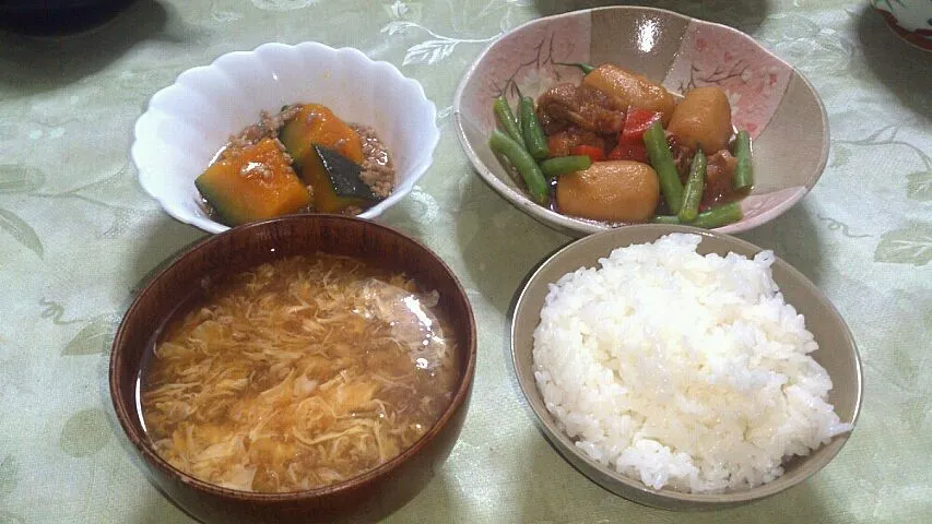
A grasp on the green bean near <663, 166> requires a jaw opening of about 9 mm.
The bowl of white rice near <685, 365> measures 121 mm across.
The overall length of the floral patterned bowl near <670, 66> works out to 170 mm.
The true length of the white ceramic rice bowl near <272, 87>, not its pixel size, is 126 mm.
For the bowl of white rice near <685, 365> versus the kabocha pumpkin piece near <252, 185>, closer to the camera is the bowl of white rice.
